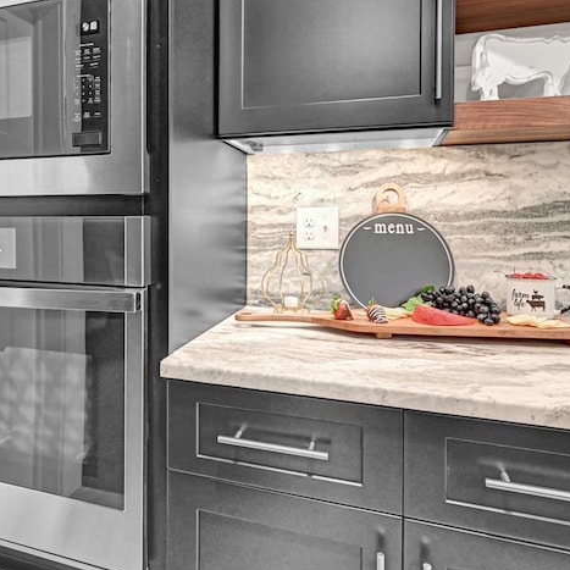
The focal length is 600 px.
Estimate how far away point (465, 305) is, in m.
1.455
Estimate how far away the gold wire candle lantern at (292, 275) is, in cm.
173.0
